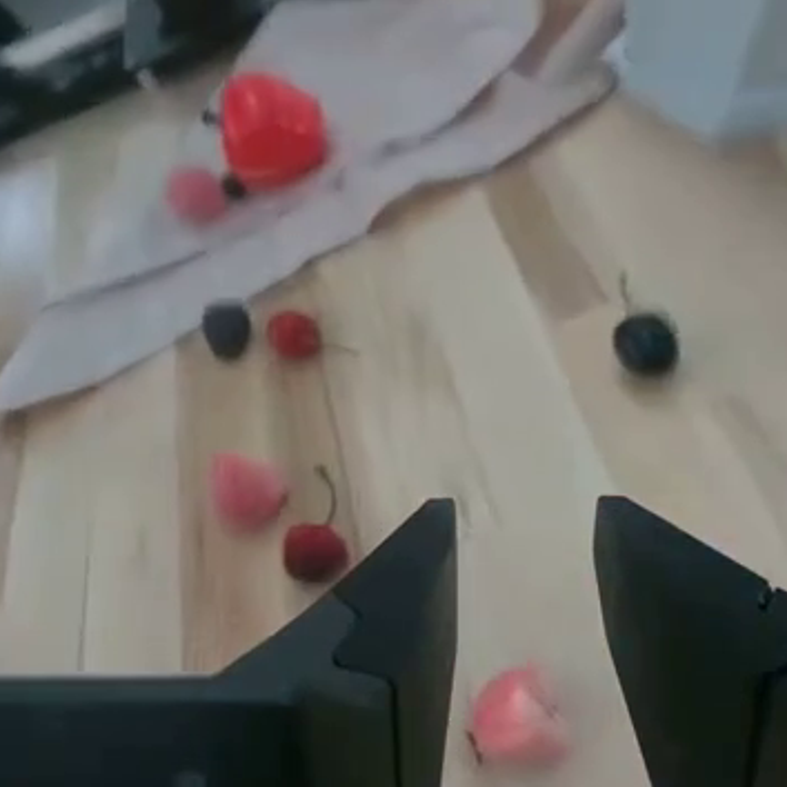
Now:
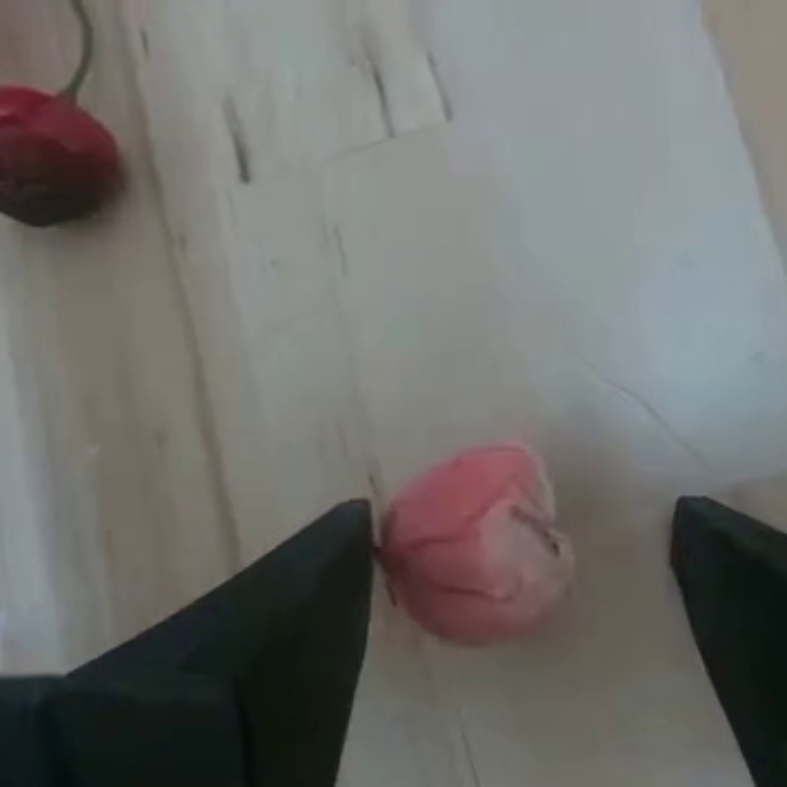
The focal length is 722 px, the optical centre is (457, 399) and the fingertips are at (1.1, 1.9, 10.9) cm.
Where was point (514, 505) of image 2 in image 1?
[527, 693]
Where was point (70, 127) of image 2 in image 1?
[327, 539]
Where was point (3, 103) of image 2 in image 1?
[302, 531]
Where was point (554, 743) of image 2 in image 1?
out of view
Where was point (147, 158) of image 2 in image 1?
[357, 549]
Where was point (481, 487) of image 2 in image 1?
[510, 680]
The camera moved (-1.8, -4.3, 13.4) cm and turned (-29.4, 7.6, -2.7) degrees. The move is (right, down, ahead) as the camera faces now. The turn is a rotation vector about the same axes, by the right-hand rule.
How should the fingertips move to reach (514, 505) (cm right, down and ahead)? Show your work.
In image 1: (527, 693)
Lens distortion: small
Without the rotation = (527, 693) rotated by (29.4, -7.6, 2.7) degrees = (423, 307)
Shift in y = 307 − 505 = -198 px
Pixels from centre = 307 − 399 = -92 px
Depth = (focal length × move down − pixels from centre × move ahead) ÷ shift = (722 × (-4.3) − (-92) × 13.4) ÷ (-198) = (-3104.6 − (-1232.8)) ÷ (-198) = -1871.8 ÷ (-198) = 9.5 cm
Right of the camera = (x − centre x) × depth ÷ focal length = (514 − 457) × 9.5 ÷ 722 = 0.8 cm
Down from the camera = (y − centre y) × depth ÷ focal length = (505 − 399) × 9.5 ÷ 722 = 1.4 cm
Offset = (right, down, depth) − fingertips = (0.8, 1.4, 9.5) − (1.1, 1.9, 10.9) = (-0.3, -0.5, -1.4) cm
Is that point where the fingertips would close? yes
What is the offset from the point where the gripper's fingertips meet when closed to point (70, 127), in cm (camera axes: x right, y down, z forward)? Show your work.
In image 1: (327, 539)
Lens distortion: small
Without the rotation = (327, 539) rotated by (29.4, -7.6, 2.7) degrees = (218, 147)
Shift in x = 218 − 70 = 148 px
Pixels from centre = 218 − 457 = -239 px
Depth = (focal length × move right − pixels from centre × move ahead) ÷ shift = (722 × (-1.8) − (-239) × 13.4) ÷ 148 = (-1299.6 − (-3202.6)) ÷ 148 = 1903 ÷ 148 = 12.9 cm
Right of the camera = (x − centre x) × depth ÷ focal length = (70 − 457) × 12.9 ÷ 722 = -6.9 cm
Down from the camera = (y − centre y) × depth ÷ focal length = (127 − 399) × 12.9 ÷ 722 = -4.9 cm
Offset = (right, down, depth) − fingertips = (-6.9, -4.9, 12.9) − (1.1, 1.9, 10.9) = (-8.0, -6.8, 2.0) cm
Is that point where the fingertips would close? no
